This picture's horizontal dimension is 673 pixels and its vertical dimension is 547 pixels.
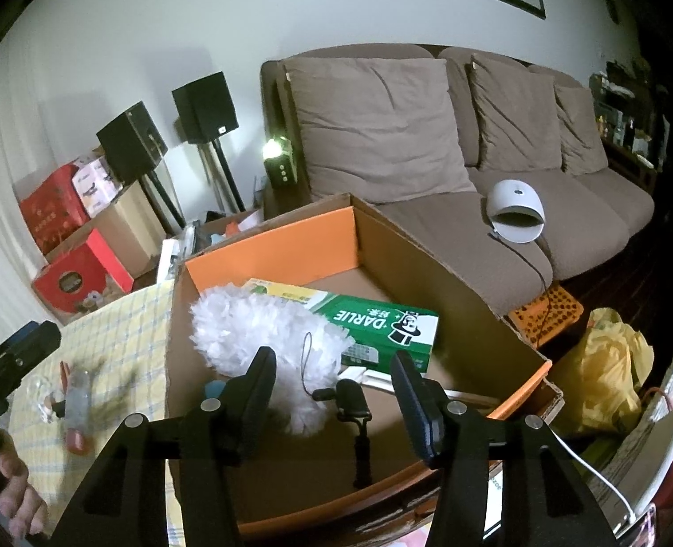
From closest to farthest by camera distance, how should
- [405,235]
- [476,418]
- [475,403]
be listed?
[476,418]
[475,403]
[405,235]

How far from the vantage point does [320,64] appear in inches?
25.66

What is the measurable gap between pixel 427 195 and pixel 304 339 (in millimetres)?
708

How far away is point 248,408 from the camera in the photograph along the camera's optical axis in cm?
7.4

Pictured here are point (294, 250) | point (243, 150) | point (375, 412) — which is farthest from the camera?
point (243, 150)

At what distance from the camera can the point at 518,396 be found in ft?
0.384

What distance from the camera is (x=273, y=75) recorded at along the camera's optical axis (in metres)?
0.769

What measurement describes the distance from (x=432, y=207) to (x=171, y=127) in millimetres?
995

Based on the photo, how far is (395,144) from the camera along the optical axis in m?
0.726

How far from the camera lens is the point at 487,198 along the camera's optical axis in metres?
0.712

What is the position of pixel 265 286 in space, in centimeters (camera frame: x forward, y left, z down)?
(31.5, 8.3, 1.5)

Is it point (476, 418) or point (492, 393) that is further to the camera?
point (492, 393)

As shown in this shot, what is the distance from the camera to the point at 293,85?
2.237ft

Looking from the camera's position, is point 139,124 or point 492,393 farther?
point 139,124

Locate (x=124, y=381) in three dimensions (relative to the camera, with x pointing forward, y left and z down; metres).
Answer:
(0.251, 0.272, 0.136)

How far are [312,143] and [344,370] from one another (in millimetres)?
662

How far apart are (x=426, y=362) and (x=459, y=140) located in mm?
928

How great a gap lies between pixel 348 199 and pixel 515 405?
30.8 cm

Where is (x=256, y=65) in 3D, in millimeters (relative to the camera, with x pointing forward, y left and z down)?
(768, 295, -778)

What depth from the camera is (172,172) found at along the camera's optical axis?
920 millimetres

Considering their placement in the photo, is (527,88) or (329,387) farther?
(527,88)

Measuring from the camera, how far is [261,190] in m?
0.829

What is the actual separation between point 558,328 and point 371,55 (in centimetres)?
109.2
